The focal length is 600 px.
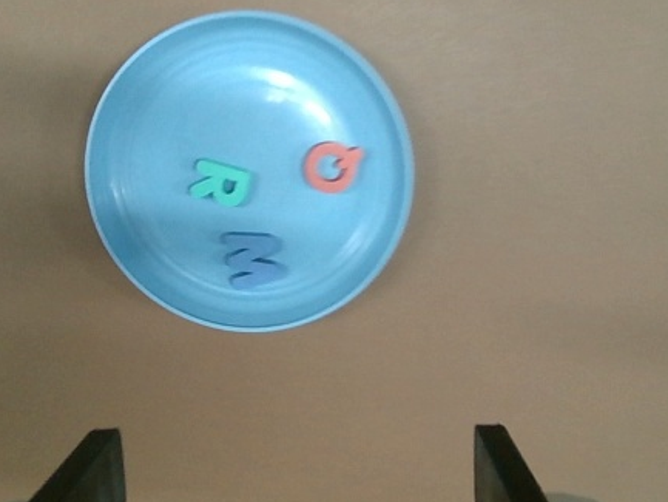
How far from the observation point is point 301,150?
376 mm

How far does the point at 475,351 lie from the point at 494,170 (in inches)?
5.13

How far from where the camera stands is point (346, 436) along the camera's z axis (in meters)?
0.444

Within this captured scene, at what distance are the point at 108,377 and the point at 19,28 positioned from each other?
0.767 ft

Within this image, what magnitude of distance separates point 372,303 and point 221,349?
109 mm

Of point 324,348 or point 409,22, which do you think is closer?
point 409,22

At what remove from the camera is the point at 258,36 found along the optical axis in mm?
345

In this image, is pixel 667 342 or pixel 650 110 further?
pixel 667 342

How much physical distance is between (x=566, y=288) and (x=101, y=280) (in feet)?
1.048

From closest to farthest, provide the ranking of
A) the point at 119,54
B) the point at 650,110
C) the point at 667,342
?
the point at 119,54 → the point at 650,110 → the point at 667,342

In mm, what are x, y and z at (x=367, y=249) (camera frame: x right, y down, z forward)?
(22, -1, 388)

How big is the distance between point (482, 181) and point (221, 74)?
0.181m

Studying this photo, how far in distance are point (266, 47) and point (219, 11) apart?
0.122 ft

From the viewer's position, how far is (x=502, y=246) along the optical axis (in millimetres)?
408

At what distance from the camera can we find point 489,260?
0.411 m

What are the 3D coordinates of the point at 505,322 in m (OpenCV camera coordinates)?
(0.121, 0.050, 0.425)

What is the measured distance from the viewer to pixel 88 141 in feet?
1.139

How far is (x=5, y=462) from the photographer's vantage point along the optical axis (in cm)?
43.5

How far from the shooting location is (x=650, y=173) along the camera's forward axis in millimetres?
399

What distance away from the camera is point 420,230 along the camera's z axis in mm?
401

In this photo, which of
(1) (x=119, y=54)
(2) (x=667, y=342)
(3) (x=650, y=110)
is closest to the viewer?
(1) (x=119, y=54)

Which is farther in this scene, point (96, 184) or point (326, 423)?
point (326, 423)

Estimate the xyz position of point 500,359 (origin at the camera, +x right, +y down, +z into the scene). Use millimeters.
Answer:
(120, 77, 433)
